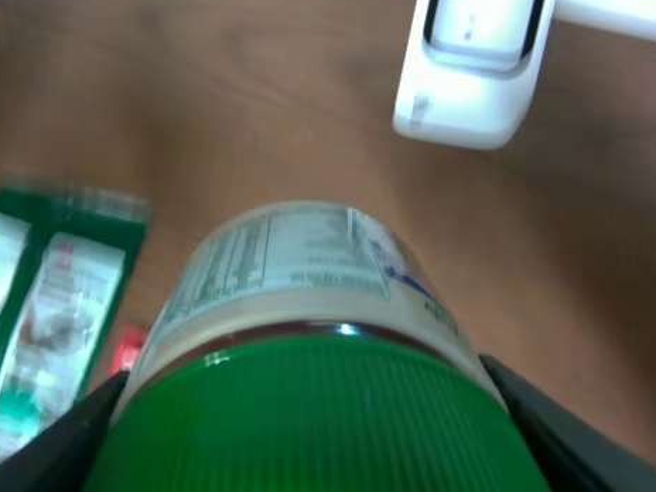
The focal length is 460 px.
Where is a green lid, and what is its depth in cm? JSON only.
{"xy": [297, 413], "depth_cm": 5.3}
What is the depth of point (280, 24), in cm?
39.9
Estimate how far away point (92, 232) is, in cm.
36.2
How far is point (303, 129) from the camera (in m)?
0.375
